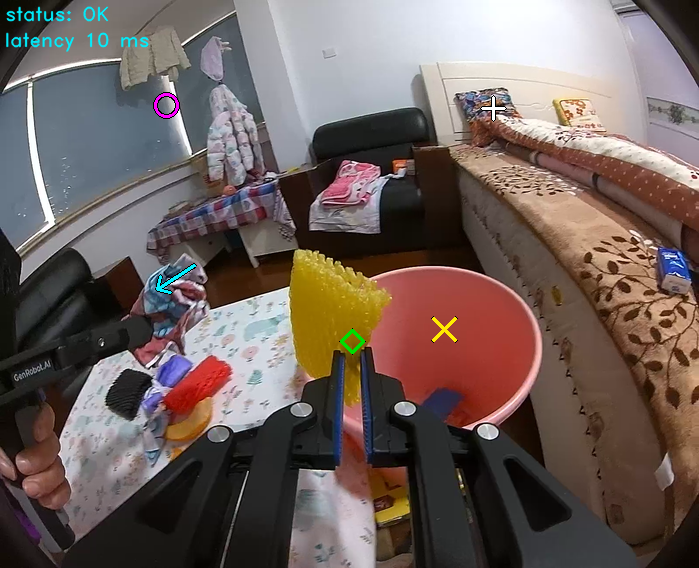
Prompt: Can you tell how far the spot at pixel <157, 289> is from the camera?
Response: 5.1 in

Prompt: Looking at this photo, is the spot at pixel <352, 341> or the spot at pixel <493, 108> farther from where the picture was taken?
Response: the spot at pixel <493, 108>

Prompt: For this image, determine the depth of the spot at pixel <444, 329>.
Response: 13.2 in

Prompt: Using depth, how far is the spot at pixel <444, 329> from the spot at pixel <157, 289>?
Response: 12.5 in

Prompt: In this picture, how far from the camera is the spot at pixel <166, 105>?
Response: 65.1 in

